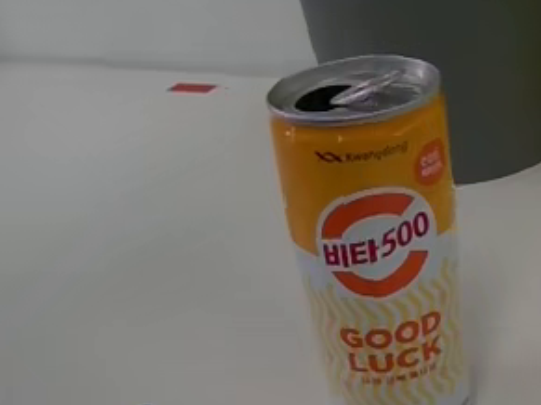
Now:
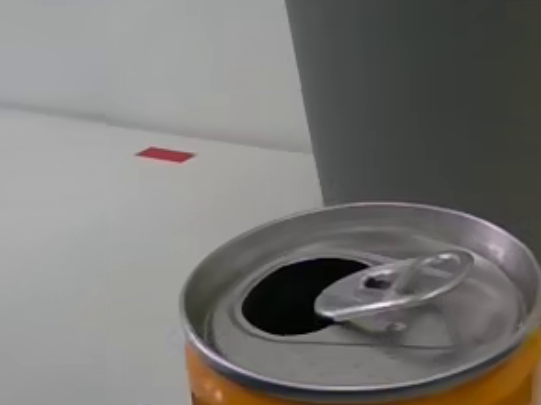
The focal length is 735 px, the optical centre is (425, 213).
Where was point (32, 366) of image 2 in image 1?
[126, 237]
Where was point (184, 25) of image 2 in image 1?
out of view
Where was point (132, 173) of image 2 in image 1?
[167, 105]
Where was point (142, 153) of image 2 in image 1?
[172, 88]
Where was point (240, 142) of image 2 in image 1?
[252, 73]
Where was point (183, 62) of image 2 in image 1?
[197, 8]
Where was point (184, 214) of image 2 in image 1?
[217, 130]
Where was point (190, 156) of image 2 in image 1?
[213, 87]
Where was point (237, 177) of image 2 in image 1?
[254, 100]
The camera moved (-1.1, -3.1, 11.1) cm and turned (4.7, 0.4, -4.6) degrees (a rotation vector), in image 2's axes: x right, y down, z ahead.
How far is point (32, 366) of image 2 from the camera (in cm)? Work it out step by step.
Same point in image 1: (126, 237)
Lens distortion: too large to triangulate
Estimated depth ≈ 30.6 cm
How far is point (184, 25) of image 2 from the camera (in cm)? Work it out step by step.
Same point in image 1: out of view, so can't triangulate
Estimated depth ≈ 54.4 cm
